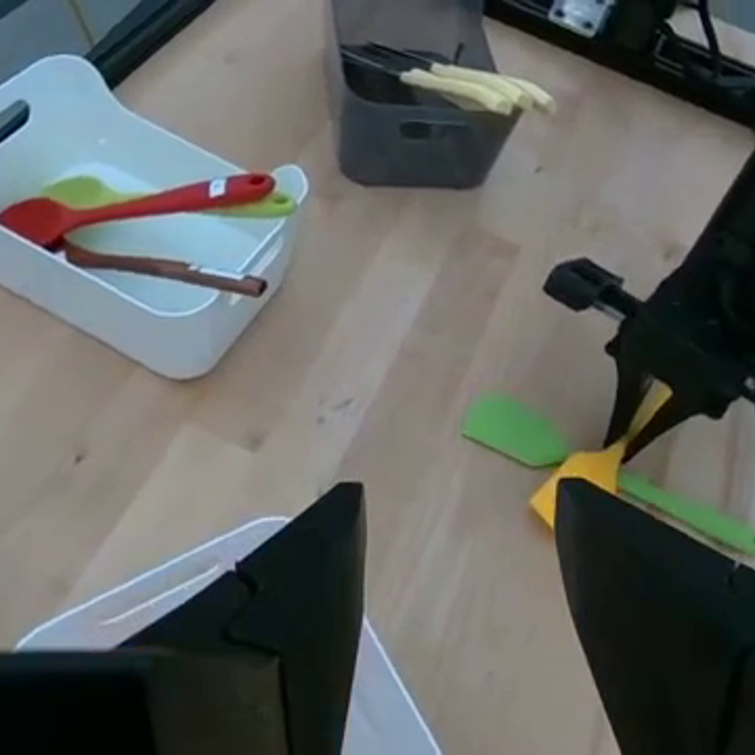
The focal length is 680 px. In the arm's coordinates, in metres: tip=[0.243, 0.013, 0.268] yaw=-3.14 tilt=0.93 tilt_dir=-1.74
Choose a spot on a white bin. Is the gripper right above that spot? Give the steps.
White bin: at (168, 321)
Spot straight below the gripper: (294, 710)
Gap right in the image ≈ -0.084 m
Gap up in the image ≈ 0.169 m
Image right, in the arm's axes = (cos(yaw), sin(yaw)) = (cos(-3.14), sin(-3.14)) = (-1.000, -0.002)
Image up, in the arm's axes = (-sin(yaw), cos(yaw)) = (0.002, -1.000)
Move = gap right × image right + gap up × image up = -0.084 × (-1.000, -0.002) + 0.169 × (0.002, -1.000) = (0.084, -0.169) m
New position = tip + move = (0.243, 0.013) + (0.084, -0.169) = (0.327, -0.156) m
Distance to move = √(0.084² + (-0.169)²) = 0.189 m
Lined up (within 0.02 m)? 0.189 ≥ 0.02, so no
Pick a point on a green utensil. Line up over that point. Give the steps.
Green utensil: at (709, 523)
Spot straight below the gripper: (294, 710)
Gap right in the image ≈ 0.243 m
Gap up in the image ≈ 0.108 m
Image right, in the arm's axes = (cos(yaw), sin(yaw)) = (cos(-3.14), sin(-3.14)) = (-1.000, -0.002)
Image up, in the arm's axes = (-sin(yaw), cos(yaw)) = (0.002, -1.000)
Move = gap right × image right + gap up × image up = 0.243 × (-1.000, -0.002) + 0.108 × (0.002, -1.000) = (-0.243, -0.108) m
New position = tip + move = (0.243, 0.013) + (-0.243, -0.108) = (0.000, -0.095) m
Distance to move = √((-0.243)² + (-0.108)²) = 0.266 m
Lined up to begin with (within 0.02 m)? 0.266 ≥ 0.02, so no
